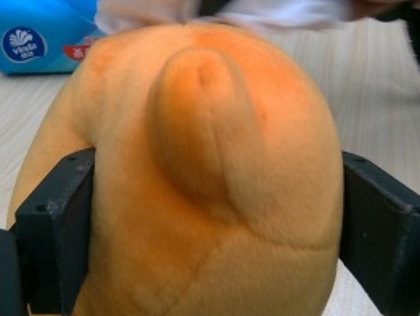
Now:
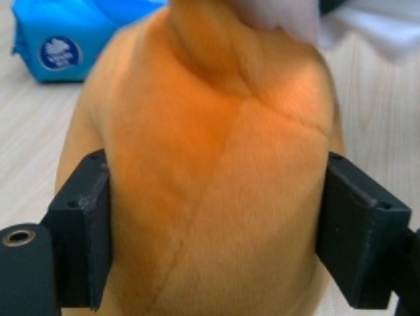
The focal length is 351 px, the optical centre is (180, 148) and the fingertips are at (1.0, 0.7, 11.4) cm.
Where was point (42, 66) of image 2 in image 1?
[7, 58]
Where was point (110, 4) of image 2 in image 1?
out of view
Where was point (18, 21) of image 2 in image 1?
out of view
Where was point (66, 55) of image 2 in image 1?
[31, 46]
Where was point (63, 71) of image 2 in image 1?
[28, 63]
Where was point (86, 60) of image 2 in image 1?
[51, 51]
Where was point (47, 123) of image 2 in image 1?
[12, 116]
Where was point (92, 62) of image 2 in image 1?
[59, 54]
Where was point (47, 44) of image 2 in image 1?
[10, 35]
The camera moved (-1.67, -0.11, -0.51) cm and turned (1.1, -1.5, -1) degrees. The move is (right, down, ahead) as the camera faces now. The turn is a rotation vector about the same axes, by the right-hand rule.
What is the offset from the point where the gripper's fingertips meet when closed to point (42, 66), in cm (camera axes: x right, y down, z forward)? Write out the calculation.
Same point in image 1: (7, 58)
Lens distortion: small, but the point shifts too little to triangulate reliably
Estimated depth: about 29.2 cm
Right of the camera = (x - centre x) * depth / focal length = (42 - 180) * 29.2 / 351 = -11.5 cm
Down from the camera = (y - centre y) * depth / focal length = (66 - 148) * 29.2 / 351 = -6.8 cm
Offset = (right, down, depth) - fingertips = (-11.5, -6.8, 29.2) - (1.0, 0.7, 11.4) = (-12.5, -7.5, 17.8) cm
Between the fingers? no
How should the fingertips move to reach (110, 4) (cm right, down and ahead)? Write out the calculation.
Same point in image 1: out of view, so can't triangulate
Estimated depth: about 27.3 cm
Right of the camera = (x - centre x) * depth / focal length = (110 - 180) * 27.3 / 351 = -5.4 cm
Down from the camera = (y - centre y) * depth / focal length = (4 - 148) * 27.3 / 351 = -11.2 cm
Offset = (right, down, depth) - fingertips = (-5.4, -11.2, 27.3) - (1.0, 0.7, 11.4) = (-6.4, -11.9, 15.9) cm
Between the fingers? no
